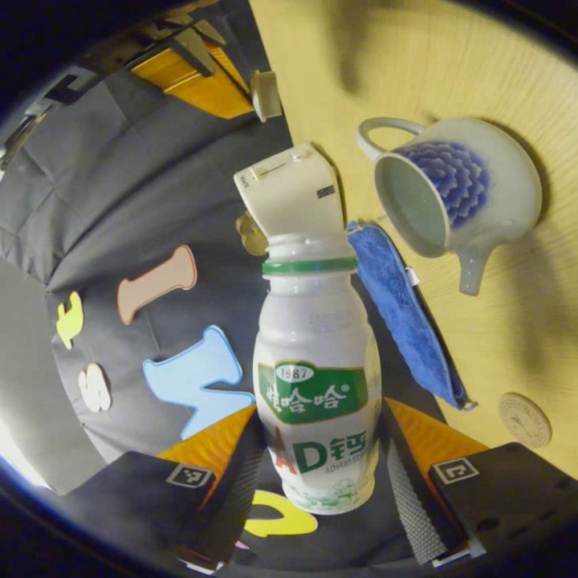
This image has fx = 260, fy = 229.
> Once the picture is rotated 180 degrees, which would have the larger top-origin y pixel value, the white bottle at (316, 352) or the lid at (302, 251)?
the lid
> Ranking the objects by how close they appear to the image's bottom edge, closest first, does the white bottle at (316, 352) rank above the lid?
yes
